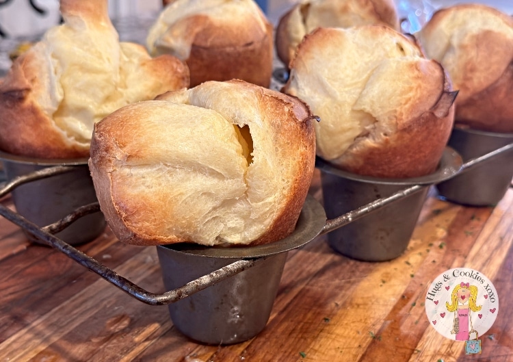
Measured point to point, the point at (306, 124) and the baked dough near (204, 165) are 0.058 m apart.
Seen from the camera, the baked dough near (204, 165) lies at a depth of 0.379 m.
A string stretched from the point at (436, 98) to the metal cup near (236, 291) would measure 0.161 m.
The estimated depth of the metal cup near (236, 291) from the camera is 0.404 m.
